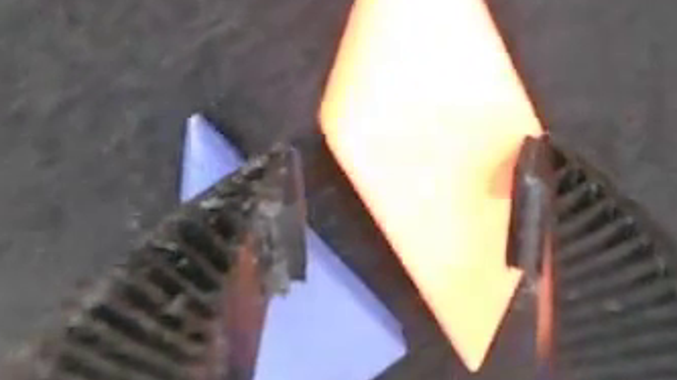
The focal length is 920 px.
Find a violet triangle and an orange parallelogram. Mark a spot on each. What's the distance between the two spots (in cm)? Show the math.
Violet triangle: at (308, 324), depth ~ 13.1 cm
Orange parallelogram: at (427, 100), depth ~ 12.1 cm
Difference in the image plane ~ 3.6 cm
Depth difference = 13.1 - 12.1 = 1.0 cm
Distance = sqrt(difference in the image plane**2 + depth difference**2) = sqrt(3.6**2 + 1.0**2) = 3.7 cm
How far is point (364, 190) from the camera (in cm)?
12.3
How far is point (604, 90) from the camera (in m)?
0.133
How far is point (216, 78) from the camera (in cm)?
11.9
